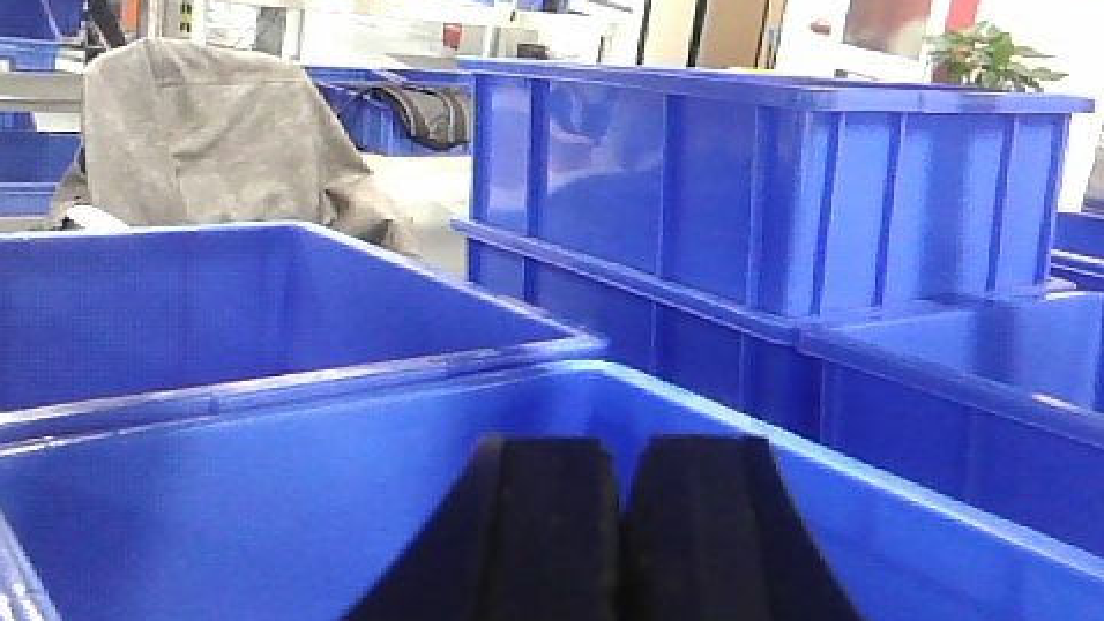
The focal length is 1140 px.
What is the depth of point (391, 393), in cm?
53.7
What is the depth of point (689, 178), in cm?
81.7
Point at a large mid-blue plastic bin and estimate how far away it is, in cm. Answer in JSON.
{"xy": [777, 195], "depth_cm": 75.3}
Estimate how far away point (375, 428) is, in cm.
52.9
